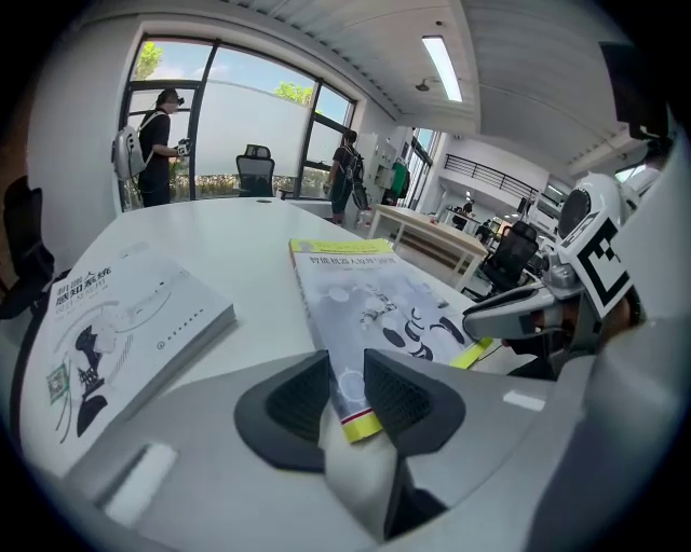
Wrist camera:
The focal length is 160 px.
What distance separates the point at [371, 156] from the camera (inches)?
Roughly 97.2 in from the viewpoint.
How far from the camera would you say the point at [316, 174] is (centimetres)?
The point at [316, 174] sits about 273.8 cm away.
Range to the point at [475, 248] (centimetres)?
Close to 96.4 cm.
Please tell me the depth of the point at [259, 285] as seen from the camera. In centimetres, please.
It's about 17.7 cm away.
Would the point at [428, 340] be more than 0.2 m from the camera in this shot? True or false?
false
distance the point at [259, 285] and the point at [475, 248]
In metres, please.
Around 1.326 m.
